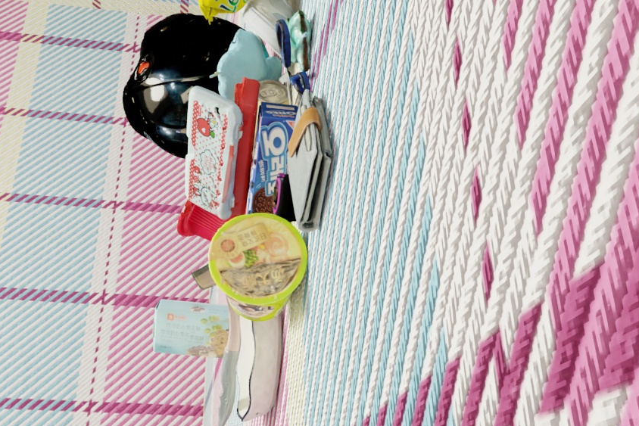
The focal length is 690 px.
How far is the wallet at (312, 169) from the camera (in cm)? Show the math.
Opposite edges: (307, 90), (307, 231)
Actual size ≈ 15.1 cm
Apparent size = 231 - 90 = 141 px
Depth = focal length × actual size / apparent size = 690 × 15.1 / 141 = 73.9 cm
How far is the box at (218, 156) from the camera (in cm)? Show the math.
Opposite edges: (242, 80), (227, 218)
Actual size ≈ 18.9 cm
Apparent size = √((242 - 227)² + (218 - 80)²) = 139 px
Depth = focal length × actual size / apparent size = 690 × 18.9 / 139 = 93.8 cm
